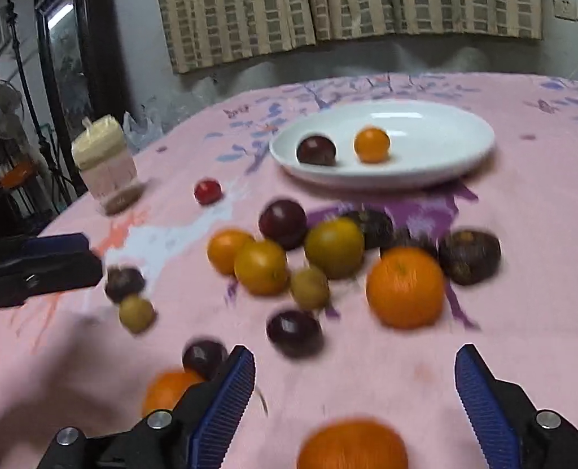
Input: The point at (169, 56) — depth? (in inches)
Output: Roughly 56.2 inches.
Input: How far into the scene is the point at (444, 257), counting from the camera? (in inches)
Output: Roughly 8.1 inches.
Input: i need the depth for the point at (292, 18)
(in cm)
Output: Roughly 99.7 centimetres.
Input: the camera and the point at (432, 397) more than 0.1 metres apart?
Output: Yes.
